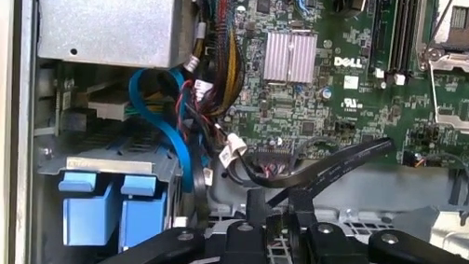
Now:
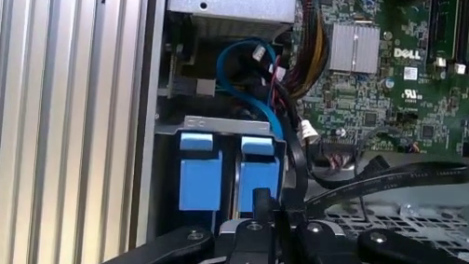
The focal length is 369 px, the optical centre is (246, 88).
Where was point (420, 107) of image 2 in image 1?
[359, 116]
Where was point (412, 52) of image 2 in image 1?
[353, 61]
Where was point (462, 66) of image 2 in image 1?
[402, 77]
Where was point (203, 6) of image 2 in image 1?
[73, 52]
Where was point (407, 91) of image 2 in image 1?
[346, 100]
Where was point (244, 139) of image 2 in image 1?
[127, 178]
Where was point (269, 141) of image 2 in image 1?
[152, 180]
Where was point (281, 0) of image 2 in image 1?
[155, 44]
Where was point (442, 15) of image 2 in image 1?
[383, 24]
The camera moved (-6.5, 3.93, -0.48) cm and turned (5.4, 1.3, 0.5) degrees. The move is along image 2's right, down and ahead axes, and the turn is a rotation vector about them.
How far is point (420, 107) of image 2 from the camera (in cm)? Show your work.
In image 1: (359, 116)
Lens distortion: small
Corrected for the turn = (359, 116) rotated by (-5.4, -1.3, -0.5) degrees = (352, 150)
Shift in x = 352 - 420 = -68 px
Pixels from centre = 352 - 246 = 106 px
Depth = (focal length × move right - pixels from centre × move ahead) / shift = (369 × (-6.5) - 106 × (-0.48)) / (-68) = (-2398.5 - (-50.88)) / (-68) = -2347.62 / (-68) = 34.5 cm
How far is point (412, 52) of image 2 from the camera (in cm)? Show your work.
In image 1: (353, 61)
Lens distortion: small
Corrected for the turn = (353, 61) rotated by (-5.4, -1.3, -0.5) degrees = (344, 95)
Shift in x = 344 - 412 = -68 px
Pixels from centre = 344 - 246 = 98 px
Depth = (focal length × move right - pixels from centre × move ahead) / shift = (369 × (-6.5) - 98 × (-0.48)) / (-68) = (-2398.5 - (-47.04)) / (-68) = -2351.46 / (-68) = 34.6 cm
